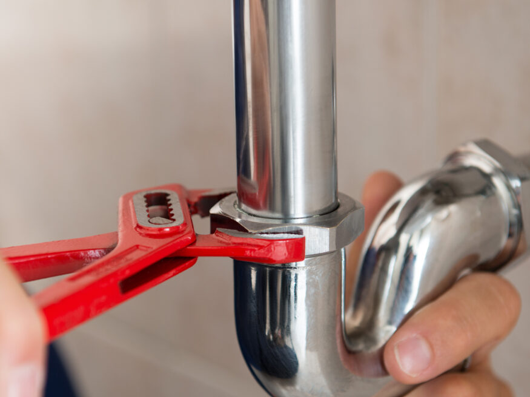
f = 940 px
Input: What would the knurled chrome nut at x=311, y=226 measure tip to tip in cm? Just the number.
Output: 4.5
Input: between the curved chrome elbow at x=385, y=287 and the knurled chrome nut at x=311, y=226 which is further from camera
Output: curved chrome elbow
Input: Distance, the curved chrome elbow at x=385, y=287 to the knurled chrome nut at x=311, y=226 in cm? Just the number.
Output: 6.2
